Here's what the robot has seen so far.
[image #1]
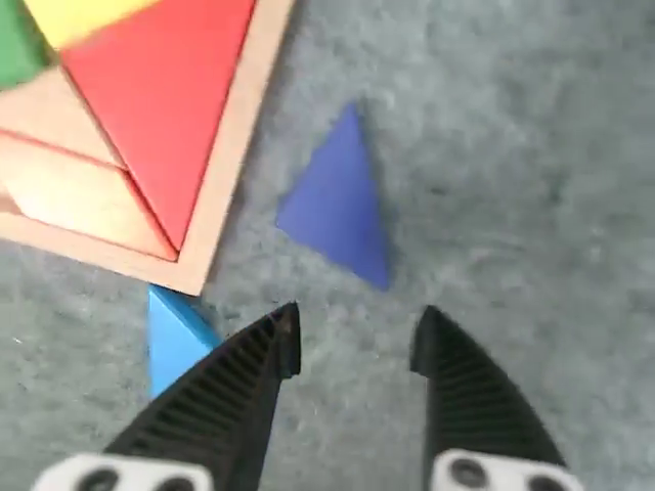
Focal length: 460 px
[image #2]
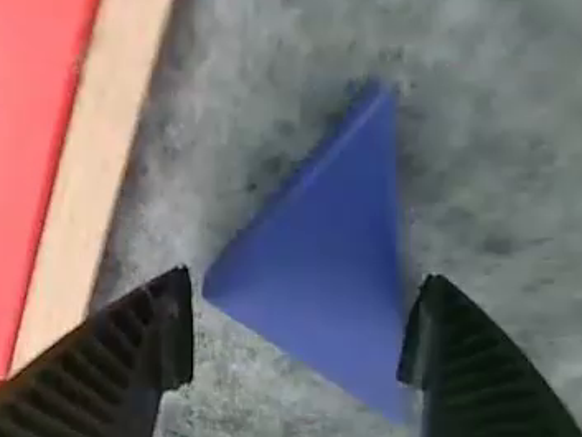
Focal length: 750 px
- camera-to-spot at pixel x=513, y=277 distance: 14 centimetres.
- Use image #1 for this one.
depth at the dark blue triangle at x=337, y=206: 16 centimetres.
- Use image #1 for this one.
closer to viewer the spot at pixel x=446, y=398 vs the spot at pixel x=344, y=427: The spot at pixel x=446, y=398.
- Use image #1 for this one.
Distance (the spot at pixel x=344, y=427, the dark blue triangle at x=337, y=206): 9 centimetres.
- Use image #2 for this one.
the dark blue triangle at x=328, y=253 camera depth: 12 centimetres.
